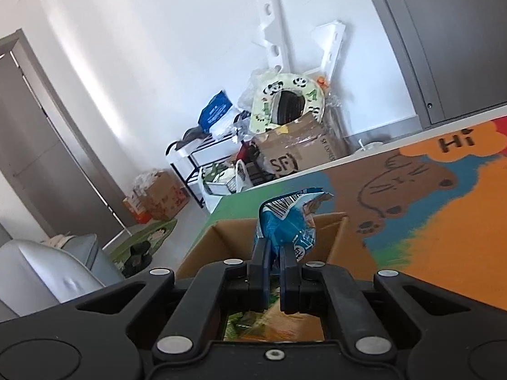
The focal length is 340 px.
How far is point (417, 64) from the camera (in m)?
1.70
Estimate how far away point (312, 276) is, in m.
0.10
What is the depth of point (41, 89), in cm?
224.2
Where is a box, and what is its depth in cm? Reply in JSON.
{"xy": [301, 144], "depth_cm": 180.2}
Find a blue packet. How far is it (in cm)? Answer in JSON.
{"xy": [286, 216], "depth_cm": 13.9}
